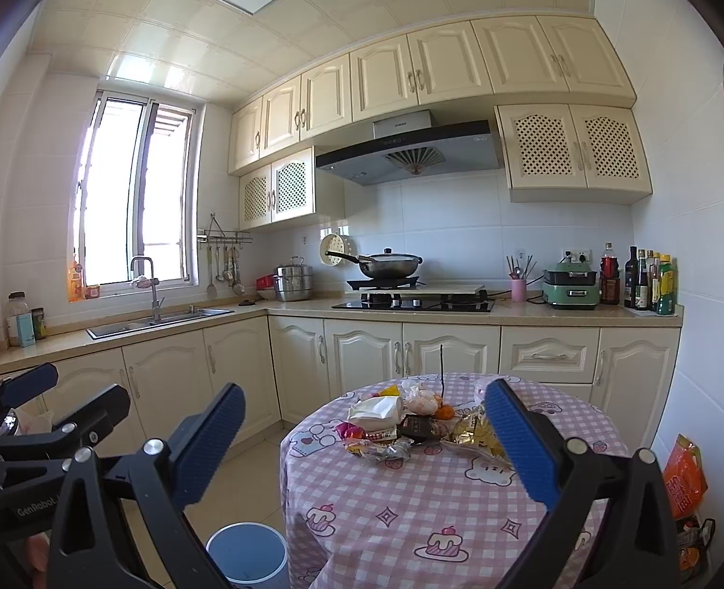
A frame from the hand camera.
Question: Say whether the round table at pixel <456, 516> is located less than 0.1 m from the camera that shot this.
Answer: No.

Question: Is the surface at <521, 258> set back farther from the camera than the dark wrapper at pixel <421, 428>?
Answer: Yes.

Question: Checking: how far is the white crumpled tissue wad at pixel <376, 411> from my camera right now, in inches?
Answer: From the viewpoint of this photo, the white crumpled tissue wad at pixel <376, 411> is 18.0 in away.

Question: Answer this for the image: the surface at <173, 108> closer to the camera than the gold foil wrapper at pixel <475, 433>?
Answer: No.

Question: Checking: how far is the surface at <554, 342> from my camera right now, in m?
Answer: From where the picture was taken, the surface at <554, 342> is about 0.885 m away.

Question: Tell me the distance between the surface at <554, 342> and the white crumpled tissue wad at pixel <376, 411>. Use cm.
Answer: Taking depth into account, the surface at <554, 342> and the white crumpled tissue wad at pixel <376, 411> are 79.6 cm apart.

